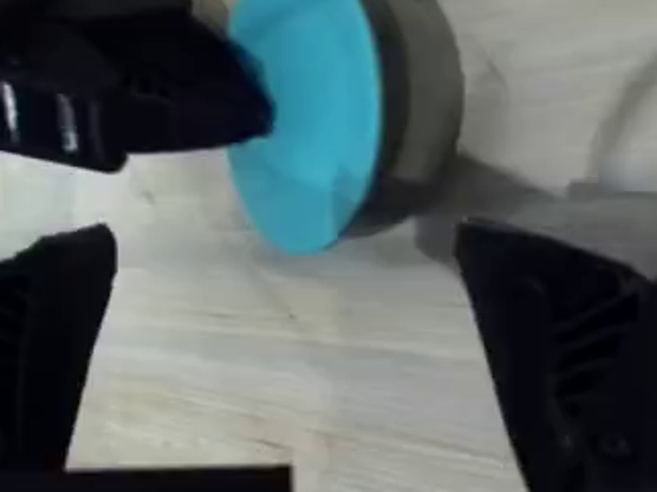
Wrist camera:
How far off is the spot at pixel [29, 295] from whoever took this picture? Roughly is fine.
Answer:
16 cm.
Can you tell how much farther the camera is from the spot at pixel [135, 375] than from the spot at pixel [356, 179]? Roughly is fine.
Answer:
17 cm.
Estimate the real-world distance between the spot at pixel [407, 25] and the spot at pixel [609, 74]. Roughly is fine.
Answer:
7 cm.
